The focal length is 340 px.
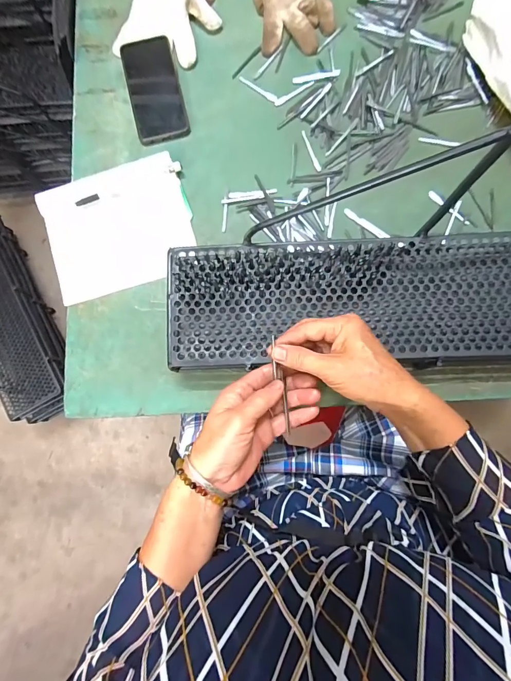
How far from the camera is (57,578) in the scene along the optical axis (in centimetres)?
103.5

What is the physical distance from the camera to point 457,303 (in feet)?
1.279

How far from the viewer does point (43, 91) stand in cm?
84.1

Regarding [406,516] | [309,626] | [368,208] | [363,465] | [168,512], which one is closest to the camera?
[309,626]

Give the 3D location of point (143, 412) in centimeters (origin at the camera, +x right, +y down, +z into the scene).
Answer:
(-14.7, 9.5, 45.3)

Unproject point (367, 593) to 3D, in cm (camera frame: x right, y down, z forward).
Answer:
(7.7, 17.2, 23.5)

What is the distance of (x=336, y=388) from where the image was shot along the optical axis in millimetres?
306

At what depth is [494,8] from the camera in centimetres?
48.0

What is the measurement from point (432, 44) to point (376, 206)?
0.271m

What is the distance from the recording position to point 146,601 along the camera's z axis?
0.938ft

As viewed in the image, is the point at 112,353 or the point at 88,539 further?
the point at 88,539

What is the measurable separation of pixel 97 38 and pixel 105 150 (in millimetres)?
189

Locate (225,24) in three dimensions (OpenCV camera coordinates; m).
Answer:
(-0.047, -0.489, 0.534)

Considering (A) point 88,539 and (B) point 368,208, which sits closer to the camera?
(B) point 368,208

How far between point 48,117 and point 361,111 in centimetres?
82.8

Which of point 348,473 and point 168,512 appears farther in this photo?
point 348,473

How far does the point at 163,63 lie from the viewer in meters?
0.522

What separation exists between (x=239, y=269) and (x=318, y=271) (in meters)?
0.093

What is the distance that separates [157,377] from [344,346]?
0.262 metres

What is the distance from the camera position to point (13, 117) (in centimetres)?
90.0

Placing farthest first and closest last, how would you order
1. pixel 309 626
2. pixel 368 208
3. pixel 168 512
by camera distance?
pixel 368 208, pixel 168 512, pixel 309 626

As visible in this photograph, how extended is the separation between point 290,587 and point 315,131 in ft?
1.806

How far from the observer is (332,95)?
0.508 m
